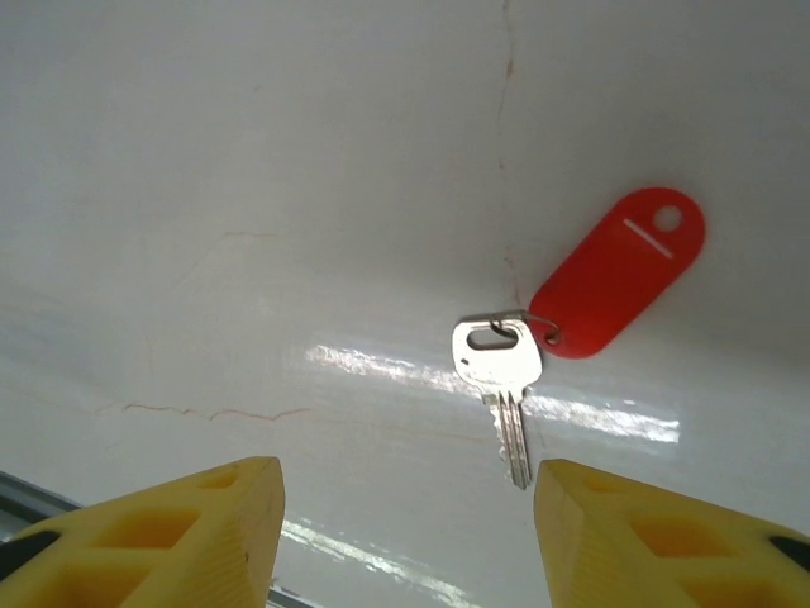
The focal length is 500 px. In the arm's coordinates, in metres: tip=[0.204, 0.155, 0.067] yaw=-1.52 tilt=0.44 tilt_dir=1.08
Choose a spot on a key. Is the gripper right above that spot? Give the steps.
Key: pixel (496, 367)
Spot straight below the gripper: (479, 379)
Offset right in the image ≈ 0.004 m
Offset up in the image ≈ 0.005 m
Image right, in the arm's axes = (cos(yaw), sin(yaw)) = (cos(-1.52), sin(-1.52)) = (0.051, -0.999)
Image up, in the arm's axes = (-sin(yaw), cos(yaw)) = (0.999, 0.051)
Move = offset right × image right + offset up × image up = 0.004 × (0.051, -0.999) + 0.005 × (0.999, 0.051) = (0.005, -0.004) m
Target = tip + move = (0.204, 0.155) + (0.005, -0.004) = (0.209, 0.151) m
Length of the move = √(0.005² + (-0.004)²) = 0.006 m
Lined up (within 0.02 m)? 0.006 < 0.02, so yes
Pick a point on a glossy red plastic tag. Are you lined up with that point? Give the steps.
Glossy red plastic tag: pixel (620, 271)
Spot straight below the gripper: (479, 379)
Offset right in the image ≈ 0.034 m
Offset up in the image ≈ 0.034 m
Image right, in the arm's axes = (cos(yaw), sin(yaw)) = (cos(-1.52), sin(-1.52)) = (0.051, -0.999)
Image up, in the arm's axes = (-sin(yaw), cos(yaw)) = (0.999, 0.051)
Move = offset right × image right + offset up × image up = 0.034 × (0.051, -0.999) + 0.034 × (0.999, 0.051) = (0.036, -0.032) m
Target = tip + move = (0.204, 0.155) + (0.036, -0.032) = (0.240, 0.123) m
Length of the move = √(0.036² + (-0.032)²) = 0.048 m
Lined up (within 0.02 m)? 0.048 ≥ 0.02, so no
